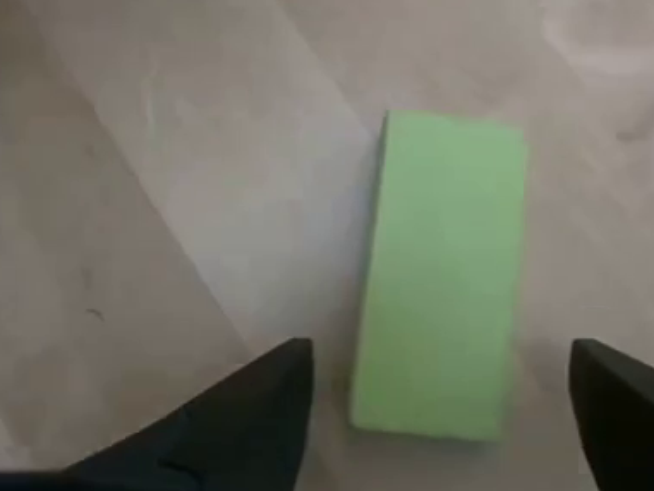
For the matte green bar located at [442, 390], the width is 28 millimeters.
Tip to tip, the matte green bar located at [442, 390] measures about 62 millimeters.
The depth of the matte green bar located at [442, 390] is 104 millimeters.
